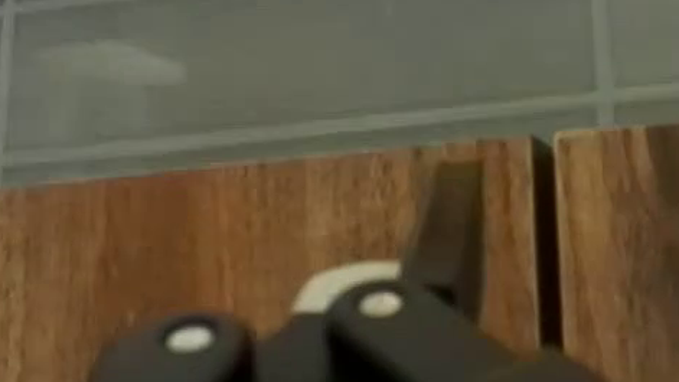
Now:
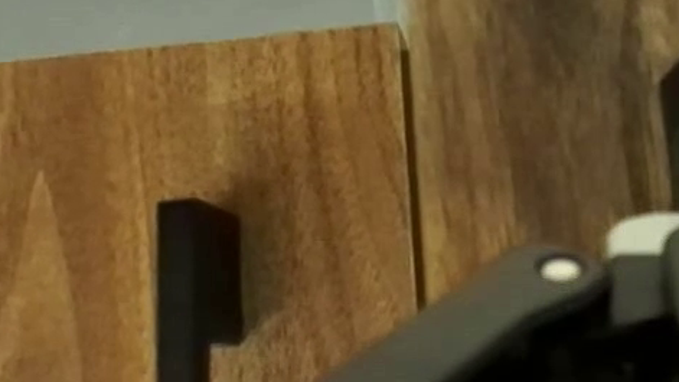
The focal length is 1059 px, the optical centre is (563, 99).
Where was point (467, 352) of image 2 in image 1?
on the gripper
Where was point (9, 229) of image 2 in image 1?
hidden
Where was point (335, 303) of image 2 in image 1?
out of view
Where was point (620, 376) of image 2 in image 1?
on the gripper
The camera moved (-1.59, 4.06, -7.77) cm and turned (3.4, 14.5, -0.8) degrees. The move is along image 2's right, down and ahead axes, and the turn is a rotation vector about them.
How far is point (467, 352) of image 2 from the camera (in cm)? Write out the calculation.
In image 1: it moves with the camera, so can't triangulate
Depth by eye ≈ 10.5 cm
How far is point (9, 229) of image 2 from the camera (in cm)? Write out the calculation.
In image 1: hidden, so can't triangulate
Depth by eye ≈ 27.8 cm
